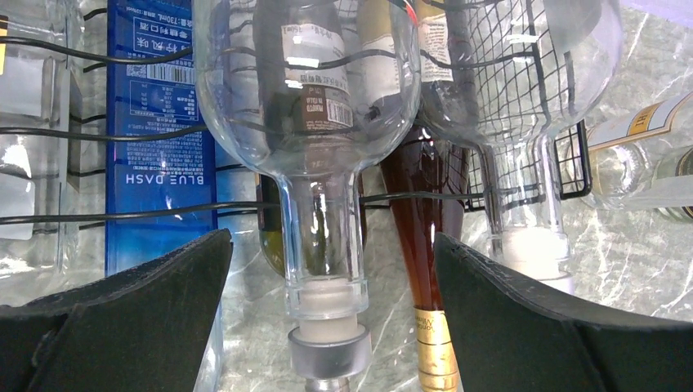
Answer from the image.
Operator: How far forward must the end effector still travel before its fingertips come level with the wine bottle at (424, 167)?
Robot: Approx. 3.8 inches.
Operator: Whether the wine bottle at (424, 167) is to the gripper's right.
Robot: Yes.
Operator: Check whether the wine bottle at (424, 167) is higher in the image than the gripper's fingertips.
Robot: Yes.
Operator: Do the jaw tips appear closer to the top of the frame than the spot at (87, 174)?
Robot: No.
